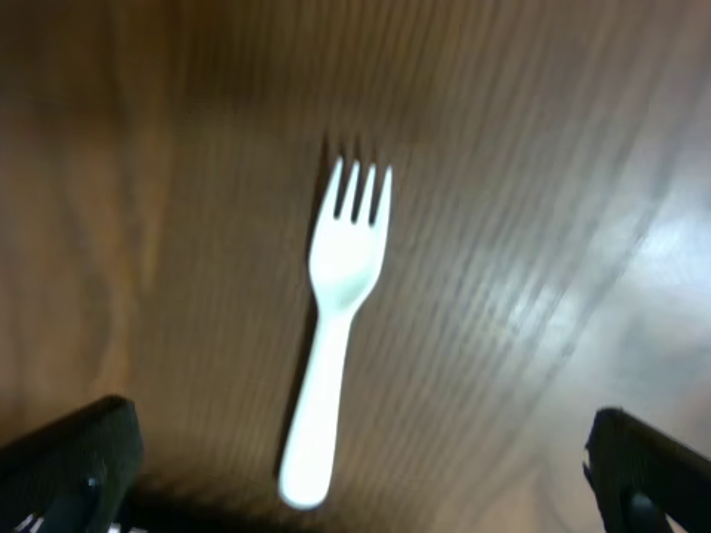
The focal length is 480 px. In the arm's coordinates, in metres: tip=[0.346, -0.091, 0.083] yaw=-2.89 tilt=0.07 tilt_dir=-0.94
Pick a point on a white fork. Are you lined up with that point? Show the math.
White fork: pixel (345, 258)
Spot straight below the gripper: (367, 274)
Error right in the image: about -0.008 m
Error up in the image: about 0.005 m
Image right, in the arm's axes = (cos(yaw), sin(yaw)) = (cos(-2.89), sin(-2.89)) = (-0.969, -0.249)
Image up, in the arm's axes = (-sin(yaw), cos(yaw)) = (0.249, -0.969)
Move = error right * image right + error up * image up = -0.008 * (-0.969, -0.249) + 0.005 * (0.249, -0.969) = (0.009, -0.003) m
Goal = tip + move = (0.346, -0.091) + (0.009, -0.003) = (0.355, -0.094) m
Distance to move = sqrt(0.009^2 + (-0.003)^2) = 0.009 m
Lined up (within 0.02 m)? 0.009 < 0.02, so yes
